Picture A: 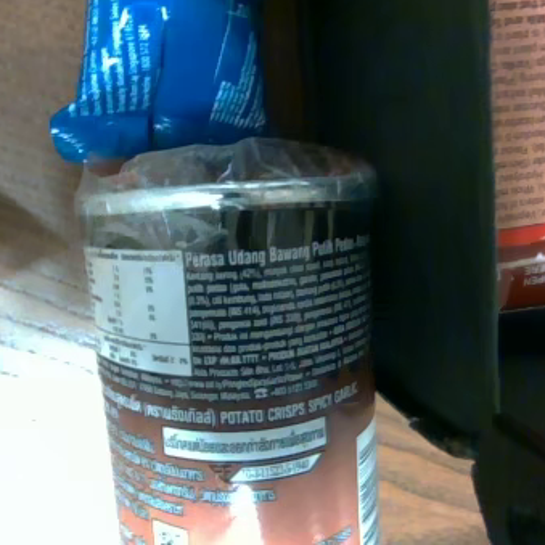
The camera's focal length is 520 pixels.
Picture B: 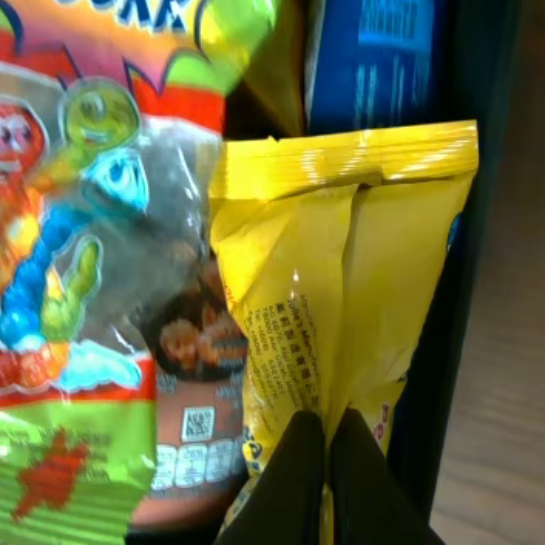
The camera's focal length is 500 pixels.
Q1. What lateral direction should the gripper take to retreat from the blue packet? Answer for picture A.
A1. right

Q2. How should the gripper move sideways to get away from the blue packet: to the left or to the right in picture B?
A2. left

